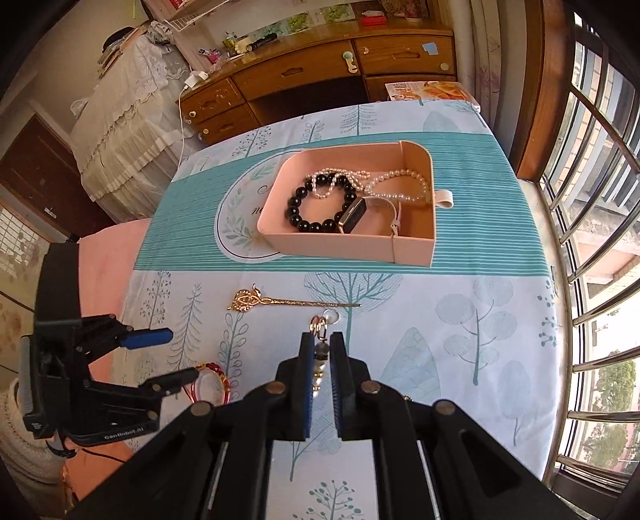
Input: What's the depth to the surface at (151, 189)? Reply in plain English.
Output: The camera sees the surface at (151, 189) at a depth of 126.5 centimetres.
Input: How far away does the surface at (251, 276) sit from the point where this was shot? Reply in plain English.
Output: The surface at (251, 276) appears at a camera distance of 28.7 centimetres.
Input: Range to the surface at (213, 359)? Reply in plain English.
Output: The surface at (213, 359) has a depth from the camera of 25.8 centimetres.
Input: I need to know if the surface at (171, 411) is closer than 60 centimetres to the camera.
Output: yes
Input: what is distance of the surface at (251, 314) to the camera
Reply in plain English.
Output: From where the picture was taken, the surface at (251, 314) is about 26.5 centimetres away.
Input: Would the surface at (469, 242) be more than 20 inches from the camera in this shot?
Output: no
